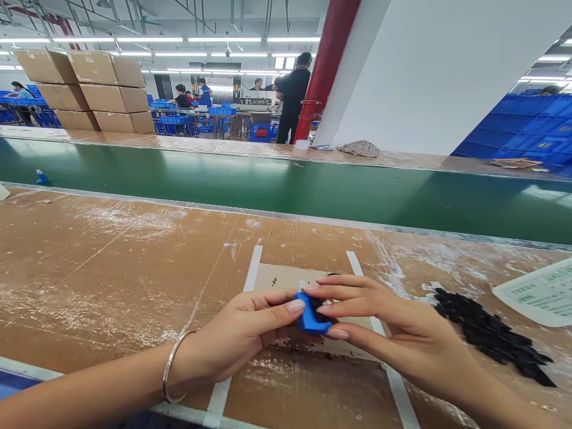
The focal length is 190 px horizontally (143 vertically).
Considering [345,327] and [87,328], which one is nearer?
[345,327]

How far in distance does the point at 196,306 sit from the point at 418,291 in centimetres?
35.0

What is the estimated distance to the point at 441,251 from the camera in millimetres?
474

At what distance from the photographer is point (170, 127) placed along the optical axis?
356.3 cm

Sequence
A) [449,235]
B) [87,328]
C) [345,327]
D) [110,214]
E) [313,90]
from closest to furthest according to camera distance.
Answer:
1. [345,327]
2. [87,328]
3. [110,214]
4. [449,235]
5. [313,90]

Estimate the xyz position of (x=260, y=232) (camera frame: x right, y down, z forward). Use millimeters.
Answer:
(-58, 50, 414)

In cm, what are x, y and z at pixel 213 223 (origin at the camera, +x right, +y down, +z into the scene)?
(-16.5, 2.8, 40.9)

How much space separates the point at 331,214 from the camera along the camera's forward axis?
1582 millimetres

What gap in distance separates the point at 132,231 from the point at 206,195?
1597mm

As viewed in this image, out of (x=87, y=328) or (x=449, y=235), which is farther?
(x=449, y=235)

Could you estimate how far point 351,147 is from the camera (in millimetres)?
1244

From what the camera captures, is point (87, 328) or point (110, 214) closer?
point (87, 328)

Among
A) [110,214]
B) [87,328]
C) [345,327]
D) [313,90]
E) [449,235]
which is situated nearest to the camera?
[345,327]

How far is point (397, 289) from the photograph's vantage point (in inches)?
13.92

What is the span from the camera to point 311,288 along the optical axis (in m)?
0.18

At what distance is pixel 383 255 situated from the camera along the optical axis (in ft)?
1.39

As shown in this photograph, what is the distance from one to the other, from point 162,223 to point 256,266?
0.818 ft

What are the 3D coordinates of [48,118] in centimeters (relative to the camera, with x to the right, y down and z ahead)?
(-598.4, -329.1, 363.6)

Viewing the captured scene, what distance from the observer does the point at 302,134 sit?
1.97 meters

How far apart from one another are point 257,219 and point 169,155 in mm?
2187

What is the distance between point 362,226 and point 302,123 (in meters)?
1.81

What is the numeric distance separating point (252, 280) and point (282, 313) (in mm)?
151

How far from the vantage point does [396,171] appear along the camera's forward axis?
4.402 feet
